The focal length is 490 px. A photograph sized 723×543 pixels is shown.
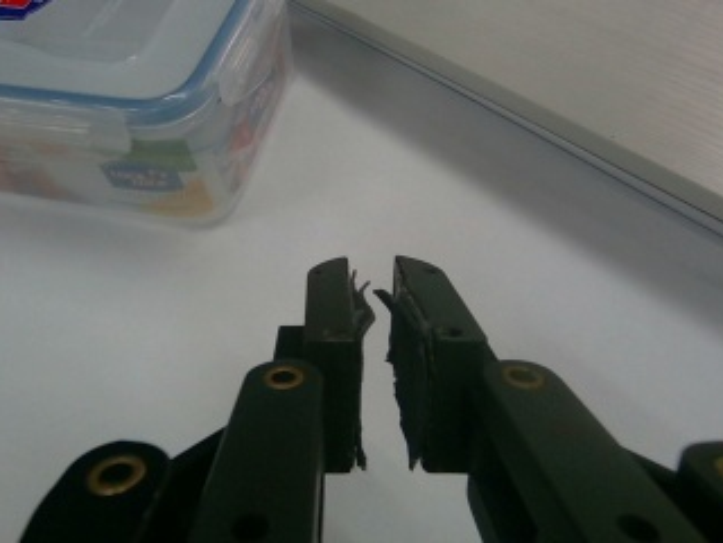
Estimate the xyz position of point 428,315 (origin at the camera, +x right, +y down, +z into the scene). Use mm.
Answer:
(11, 8, 85)

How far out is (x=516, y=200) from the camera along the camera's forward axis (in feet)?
0.673

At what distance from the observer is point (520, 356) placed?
0.170m

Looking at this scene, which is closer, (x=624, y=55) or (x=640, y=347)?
(x=640, y=347)

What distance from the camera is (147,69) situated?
0.154 meters

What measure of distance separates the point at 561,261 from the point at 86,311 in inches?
7.18

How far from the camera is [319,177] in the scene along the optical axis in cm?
21.5

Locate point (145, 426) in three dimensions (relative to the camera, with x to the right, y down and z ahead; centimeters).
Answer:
(-7.3, 5.2, 16.1)

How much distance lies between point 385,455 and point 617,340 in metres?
0.088

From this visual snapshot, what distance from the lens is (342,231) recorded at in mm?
200

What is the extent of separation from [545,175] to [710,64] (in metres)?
0.092

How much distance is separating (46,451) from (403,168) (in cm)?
17.3

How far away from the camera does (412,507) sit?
0.146 meters

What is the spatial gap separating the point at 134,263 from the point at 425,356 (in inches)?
6.13

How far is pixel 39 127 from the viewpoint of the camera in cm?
15.8

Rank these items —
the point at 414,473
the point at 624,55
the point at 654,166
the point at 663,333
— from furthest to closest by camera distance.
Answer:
the point at 624,55, the point at 654,166, the point at 663,333, the point at 414,473

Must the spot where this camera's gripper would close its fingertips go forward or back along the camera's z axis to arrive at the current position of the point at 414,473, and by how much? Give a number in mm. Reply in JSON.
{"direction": "forward", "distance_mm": 38}

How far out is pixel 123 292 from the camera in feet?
0.616

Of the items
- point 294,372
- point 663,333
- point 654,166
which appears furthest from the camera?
point 654,166

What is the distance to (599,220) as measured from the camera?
19.8 cm

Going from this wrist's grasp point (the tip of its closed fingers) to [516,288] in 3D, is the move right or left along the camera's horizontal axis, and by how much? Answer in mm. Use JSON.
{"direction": "right", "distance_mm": 55}

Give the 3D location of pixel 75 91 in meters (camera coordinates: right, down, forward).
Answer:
(-0.090, -0.057, 0.148)

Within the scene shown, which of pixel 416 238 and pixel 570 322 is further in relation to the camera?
pixel 416 238

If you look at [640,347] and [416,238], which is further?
[416,238]

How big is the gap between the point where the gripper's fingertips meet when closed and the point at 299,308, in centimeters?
7.4

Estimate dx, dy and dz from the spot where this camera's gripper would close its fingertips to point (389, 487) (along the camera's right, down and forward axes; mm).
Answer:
(7, 59, 37)

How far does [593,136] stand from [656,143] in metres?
0.023
